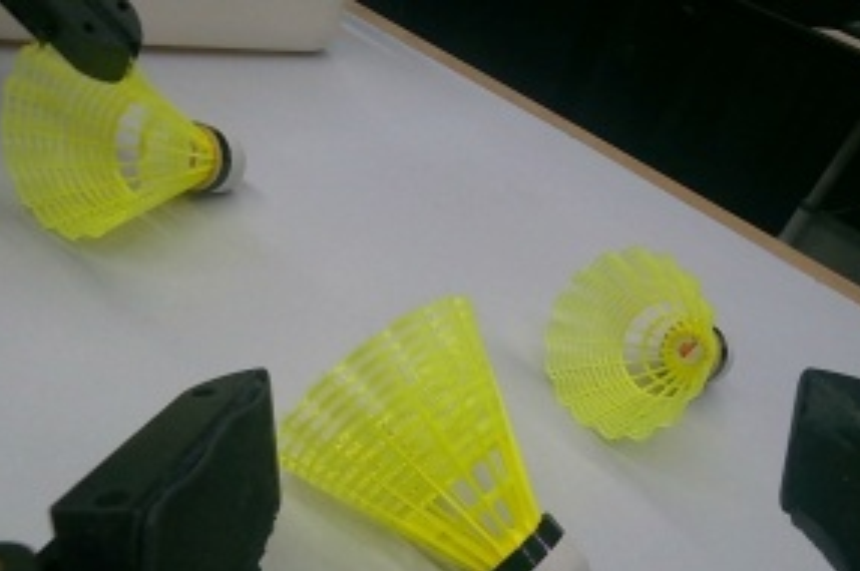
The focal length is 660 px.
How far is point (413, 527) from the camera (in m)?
0.15
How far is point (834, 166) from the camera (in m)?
1.47
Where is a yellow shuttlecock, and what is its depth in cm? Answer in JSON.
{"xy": [109, 154], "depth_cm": 22.9}
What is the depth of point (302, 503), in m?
0.17
